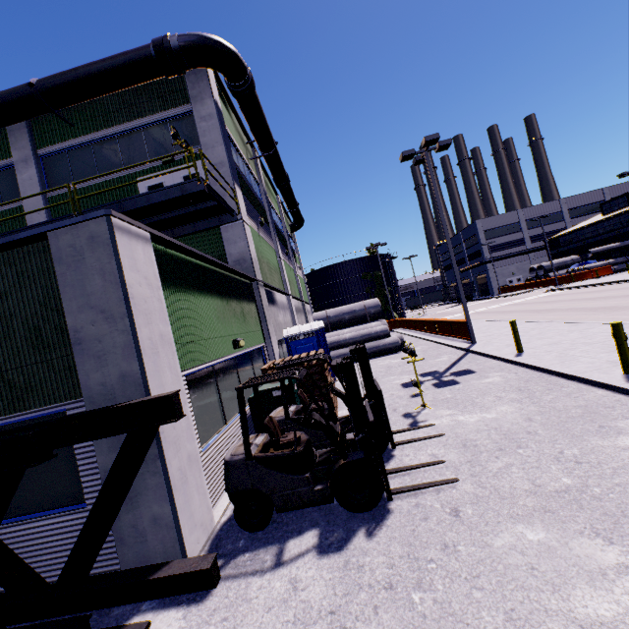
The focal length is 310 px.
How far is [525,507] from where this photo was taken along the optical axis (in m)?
4.01

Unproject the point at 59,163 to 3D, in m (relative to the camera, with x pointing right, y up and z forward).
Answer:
(-10.91, 6.45, 13.45)

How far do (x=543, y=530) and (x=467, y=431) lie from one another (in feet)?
9.62

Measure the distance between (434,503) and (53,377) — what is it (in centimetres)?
588

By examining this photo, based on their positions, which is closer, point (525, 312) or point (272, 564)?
point (272, 564)

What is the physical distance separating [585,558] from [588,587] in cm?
35

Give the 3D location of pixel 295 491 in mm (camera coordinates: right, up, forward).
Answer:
(-293, -2715, 4812)

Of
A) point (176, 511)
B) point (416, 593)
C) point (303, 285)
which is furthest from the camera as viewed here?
point (303, 285)

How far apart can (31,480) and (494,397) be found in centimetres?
950

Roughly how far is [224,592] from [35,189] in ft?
54.2

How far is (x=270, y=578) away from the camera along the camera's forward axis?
12.7 ft

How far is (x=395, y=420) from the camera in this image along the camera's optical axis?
8.10 metres

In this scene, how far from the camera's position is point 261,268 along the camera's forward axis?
48.7 ft

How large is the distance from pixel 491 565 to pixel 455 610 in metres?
0.68

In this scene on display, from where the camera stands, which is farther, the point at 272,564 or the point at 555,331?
the point at 555,331

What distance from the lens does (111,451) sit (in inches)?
172

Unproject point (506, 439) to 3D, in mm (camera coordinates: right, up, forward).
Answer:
(3539, -2308, 5793)

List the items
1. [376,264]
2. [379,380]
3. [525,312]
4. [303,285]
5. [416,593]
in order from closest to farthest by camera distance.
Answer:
[416,593] → [379,380] → [525,312] → [303,285] → [376,264]

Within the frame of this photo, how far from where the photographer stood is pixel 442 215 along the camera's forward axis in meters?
15.4

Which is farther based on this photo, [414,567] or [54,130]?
[54,130]

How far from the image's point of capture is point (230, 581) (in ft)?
13.0

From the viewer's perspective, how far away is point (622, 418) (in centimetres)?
558

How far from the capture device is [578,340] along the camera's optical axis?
11.1m
